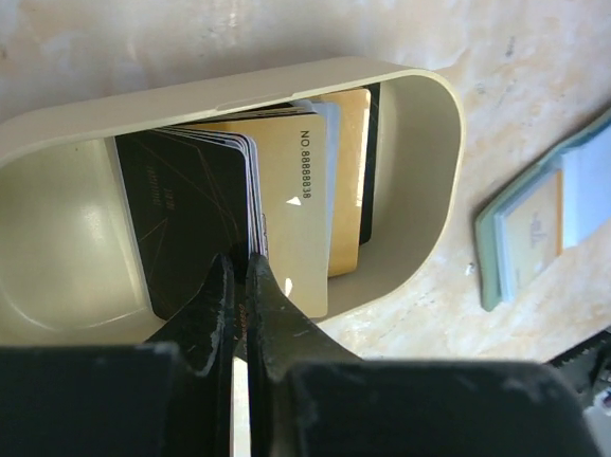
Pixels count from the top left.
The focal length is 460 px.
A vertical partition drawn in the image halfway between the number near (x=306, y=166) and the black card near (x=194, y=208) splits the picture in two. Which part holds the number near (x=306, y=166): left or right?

Right

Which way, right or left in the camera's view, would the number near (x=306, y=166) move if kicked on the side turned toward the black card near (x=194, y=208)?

Right

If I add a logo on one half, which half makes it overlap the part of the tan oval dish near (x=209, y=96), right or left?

Left

